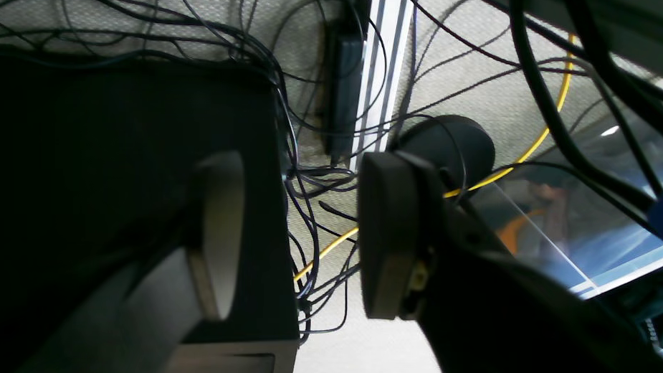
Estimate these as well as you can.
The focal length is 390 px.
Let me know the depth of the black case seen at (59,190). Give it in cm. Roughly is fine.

30 cm.

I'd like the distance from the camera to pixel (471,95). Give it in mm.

694 mm.

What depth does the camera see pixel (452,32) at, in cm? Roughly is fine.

63 cm.

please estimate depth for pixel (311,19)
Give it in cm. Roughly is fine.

56 cm.

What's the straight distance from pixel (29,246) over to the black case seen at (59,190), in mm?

59 mm.

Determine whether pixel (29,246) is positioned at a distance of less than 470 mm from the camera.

Yep.

